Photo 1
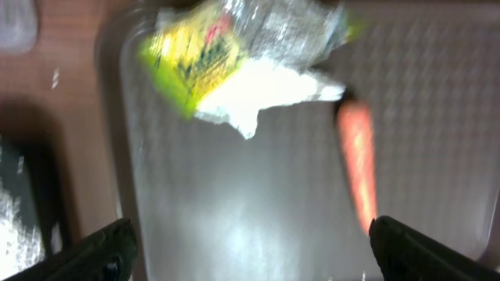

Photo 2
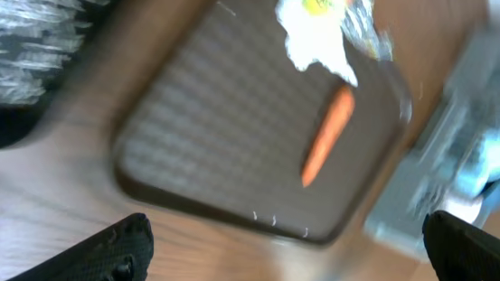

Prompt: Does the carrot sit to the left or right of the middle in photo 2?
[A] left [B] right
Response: [B]

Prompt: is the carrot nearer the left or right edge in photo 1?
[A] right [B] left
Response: [A]

